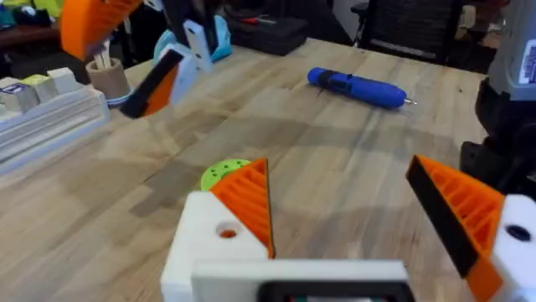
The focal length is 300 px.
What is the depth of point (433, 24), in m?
1.477
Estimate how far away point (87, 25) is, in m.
0.212
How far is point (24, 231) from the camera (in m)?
0.340
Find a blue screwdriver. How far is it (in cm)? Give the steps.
Position in the image: (380, 93)
Edges: (308, 77), (415, 102)
Apparent size = √((415 - 308)² + (102 - 77)²) = 110 px
Real size ≈ 22.8 cm
Depth = focal length × real size / apparent size = 300 × 22.8 / 110 = 62.2 cm
